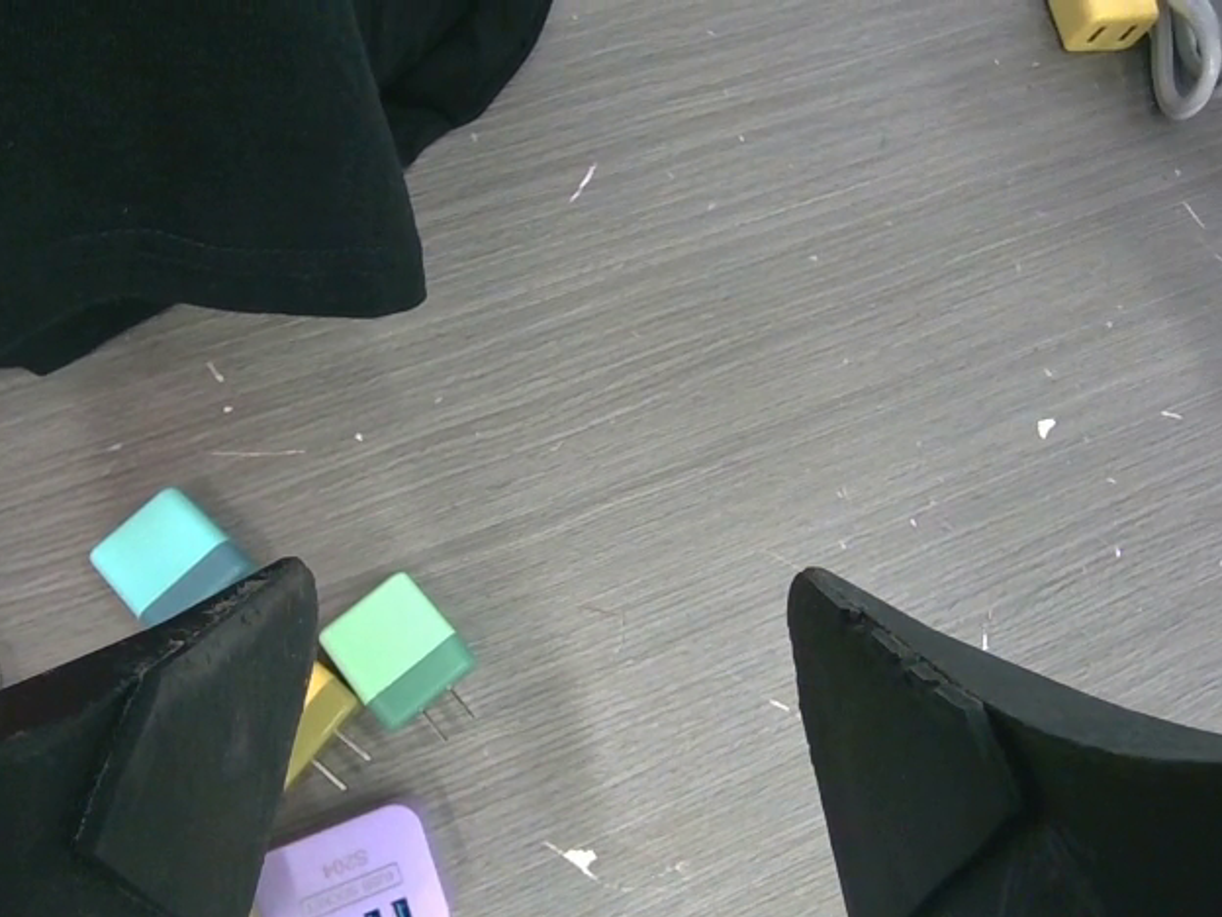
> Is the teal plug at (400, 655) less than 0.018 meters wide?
No
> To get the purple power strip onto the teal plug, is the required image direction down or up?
up
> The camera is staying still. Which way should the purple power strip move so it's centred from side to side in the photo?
right
